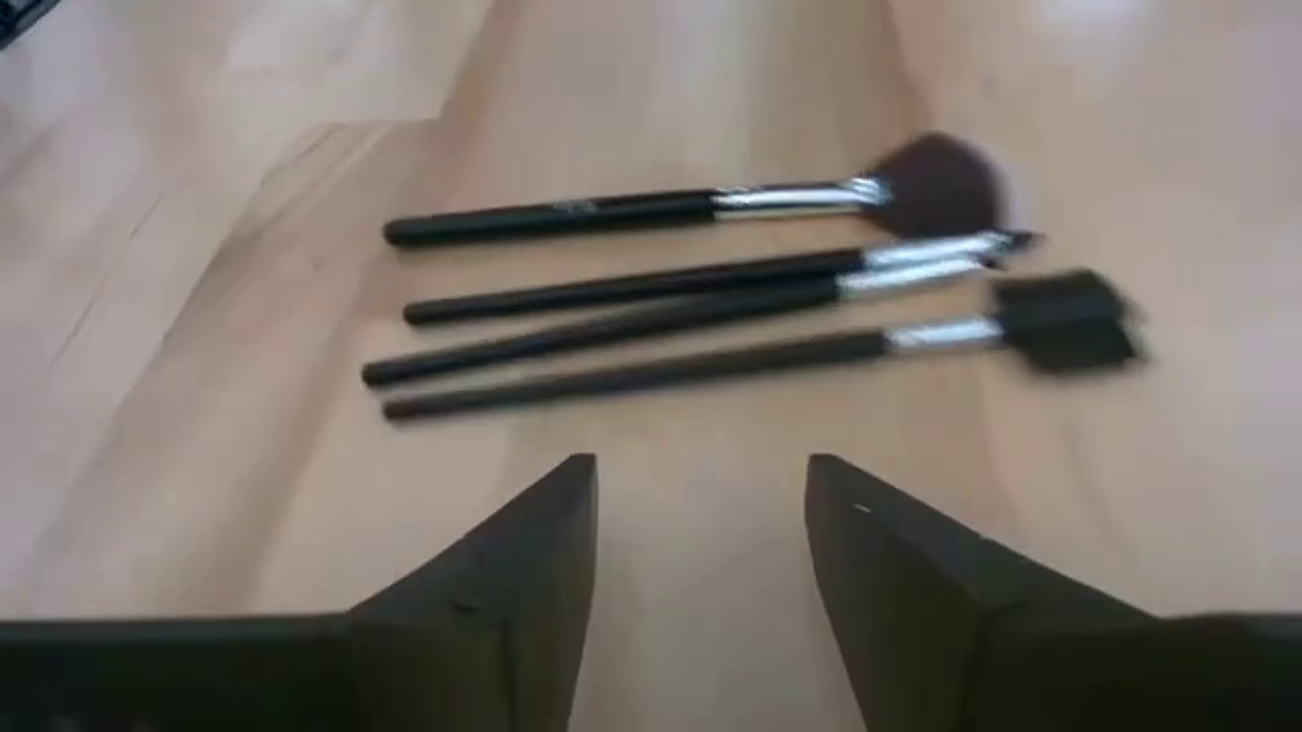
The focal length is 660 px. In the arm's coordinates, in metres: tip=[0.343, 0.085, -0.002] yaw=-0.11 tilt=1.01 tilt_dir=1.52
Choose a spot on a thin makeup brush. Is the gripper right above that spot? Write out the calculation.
Thin makeup brush: pixel (987, 245)
Spot straight below the gripper: (711, 516)
Offset right in the image ≈ 0.067 m
Offset up in the image ≈ 0.063 m
Image right, in the arm's axes = (cos(yaw), sin(yaw)) = (cos(-0.11), sin(-0.11)) = (0.994, -0.110)
Image up, in the arm's axes = (-sin(yaw), cos(yaw)) = (0.110, 0.994)
Move = offset right · image right + offset up · image up = 0.067 · (0.994, -0.110) + 0.063 · (0.110, 0.994) = (0.074, 0.055) m
Target = tip + move = (0.343, 0.085) + (0.074, 0.055) = (0.417, 0.140) m
Length of the move = √(0.074² + 0.055²) = 0.092 m
Lined up (within 0.02 m)? 0.092 ≥ 0.02, so no
